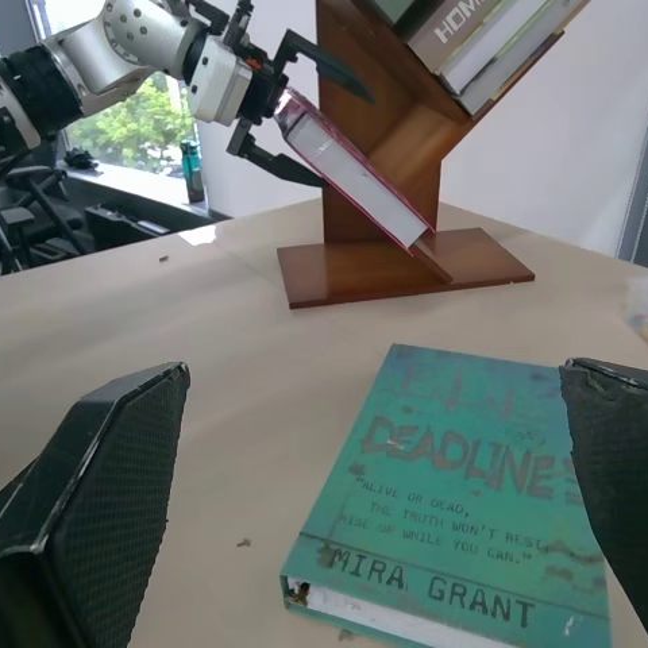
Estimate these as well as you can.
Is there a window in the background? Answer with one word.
Yes
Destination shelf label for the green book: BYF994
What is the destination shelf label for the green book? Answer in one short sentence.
The destination shelf label for the green book is BYF994.
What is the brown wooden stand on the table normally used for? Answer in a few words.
Holding books
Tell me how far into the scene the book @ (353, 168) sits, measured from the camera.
417mm
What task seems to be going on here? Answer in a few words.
Robot arms shelving books
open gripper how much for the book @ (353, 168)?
33mm
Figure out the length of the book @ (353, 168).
161mm
